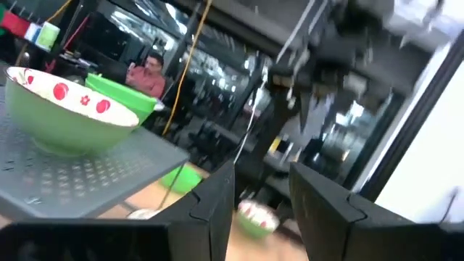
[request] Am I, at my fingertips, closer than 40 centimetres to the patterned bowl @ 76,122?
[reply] yes
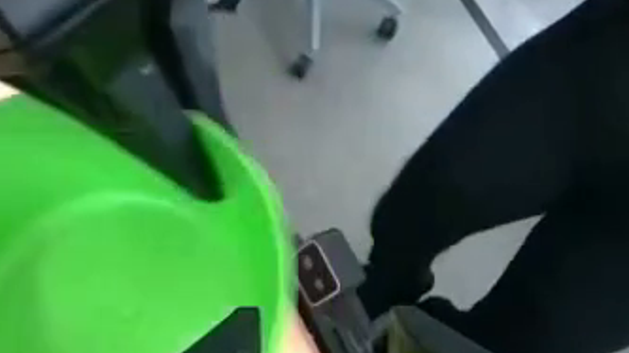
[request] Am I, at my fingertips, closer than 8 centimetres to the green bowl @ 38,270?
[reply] no
